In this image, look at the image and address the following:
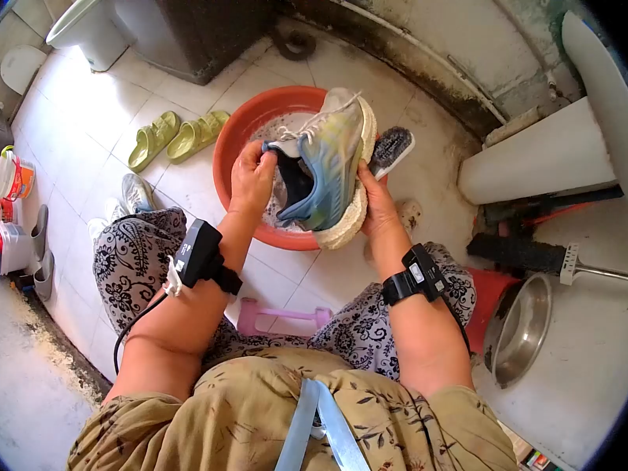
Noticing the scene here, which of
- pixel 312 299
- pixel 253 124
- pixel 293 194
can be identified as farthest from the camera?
pixel 312 299

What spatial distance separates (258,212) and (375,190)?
0.17 meters

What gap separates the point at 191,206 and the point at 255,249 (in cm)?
26.5

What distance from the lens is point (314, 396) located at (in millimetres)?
197

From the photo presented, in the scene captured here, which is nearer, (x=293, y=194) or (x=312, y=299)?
(x=293, y=194)

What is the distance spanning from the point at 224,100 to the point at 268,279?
647mm

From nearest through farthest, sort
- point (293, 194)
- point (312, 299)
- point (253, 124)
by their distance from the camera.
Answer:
point (293, 194) → point (253, 124) → point (312, 299)

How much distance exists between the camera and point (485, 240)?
34.43 inches

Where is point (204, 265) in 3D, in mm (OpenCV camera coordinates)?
(-117, 33, 240)

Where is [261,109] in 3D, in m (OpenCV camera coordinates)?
(-0.138, -0.343, 0.581)

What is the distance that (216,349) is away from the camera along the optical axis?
0.31 meters

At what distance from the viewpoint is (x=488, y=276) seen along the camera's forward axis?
867 mm

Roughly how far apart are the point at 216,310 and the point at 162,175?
66.4 cm

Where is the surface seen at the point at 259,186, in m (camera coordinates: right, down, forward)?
(-0.069, -0.062, 0.297)

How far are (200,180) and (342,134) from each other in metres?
0.57

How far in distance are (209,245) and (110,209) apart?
706mm

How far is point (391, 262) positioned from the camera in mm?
329

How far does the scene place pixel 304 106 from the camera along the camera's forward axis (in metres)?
0.66

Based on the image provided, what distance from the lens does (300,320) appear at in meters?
0.67

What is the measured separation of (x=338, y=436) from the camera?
0.15 metres

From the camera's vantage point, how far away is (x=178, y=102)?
0.68 meters
